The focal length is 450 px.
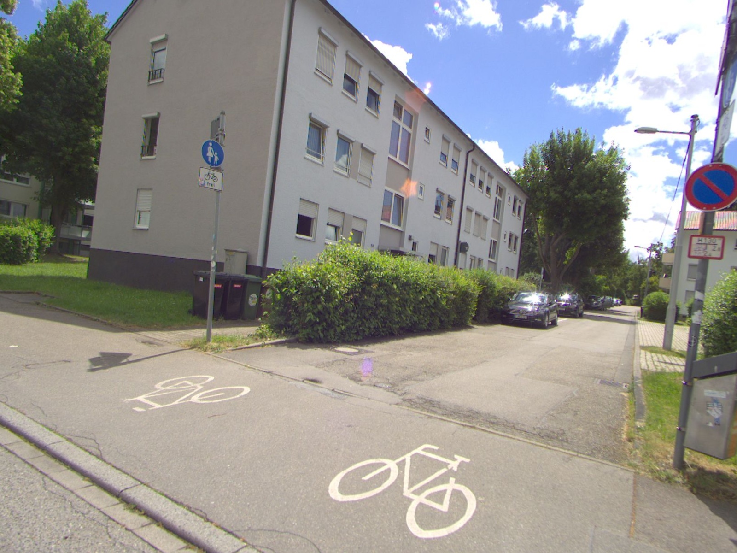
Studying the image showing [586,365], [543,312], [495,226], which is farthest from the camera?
[495,226]

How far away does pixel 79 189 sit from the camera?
28.8 m

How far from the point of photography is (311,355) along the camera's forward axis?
7.58 metres

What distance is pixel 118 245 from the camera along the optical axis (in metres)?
17.2

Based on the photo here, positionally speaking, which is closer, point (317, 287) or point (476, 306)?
point (317, 287)

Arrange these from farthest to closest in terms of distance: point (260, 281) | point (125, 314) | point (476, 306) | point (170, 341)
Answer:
1. point (476, 306)
2. point (260, 281)
3. point (125, 314)
4. point (170, 341)

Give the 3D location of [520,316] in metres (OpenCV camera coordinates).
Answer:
(6.14, 1.56, 18.28)

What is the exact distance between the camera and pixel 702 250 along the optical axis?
44.9m

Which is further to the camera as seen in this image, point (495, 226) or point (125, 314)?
point (495, 226)

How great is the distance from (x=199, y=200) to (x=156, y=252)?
2.71m

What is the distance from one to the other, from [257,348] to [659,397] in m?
6.24

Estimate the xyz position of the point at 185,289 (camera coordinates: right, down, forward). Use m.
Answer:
(-6.00, 0.40, 14.89)

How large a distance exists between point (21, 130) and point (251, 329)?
84.3ft

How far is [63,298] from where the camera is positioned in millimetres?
10637

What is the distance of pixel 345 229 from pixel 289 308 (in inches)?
297

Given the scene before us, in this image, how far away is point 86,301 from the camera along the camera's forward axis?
10.0 meters

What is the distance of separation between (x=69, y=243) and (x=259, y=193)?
115 feet

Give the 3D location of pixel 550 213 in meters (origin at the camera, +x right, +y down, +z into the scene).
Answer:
(15.31, -5.09, 38.36)

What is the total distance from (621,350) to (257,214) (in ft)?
38.3

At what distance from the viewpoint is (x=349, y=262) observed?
10400 mm

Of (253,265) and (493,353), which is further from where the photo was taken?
(253,265)

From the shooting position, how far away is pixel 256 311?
11343 millimetres

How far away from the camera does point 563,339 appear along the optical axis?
15152mm
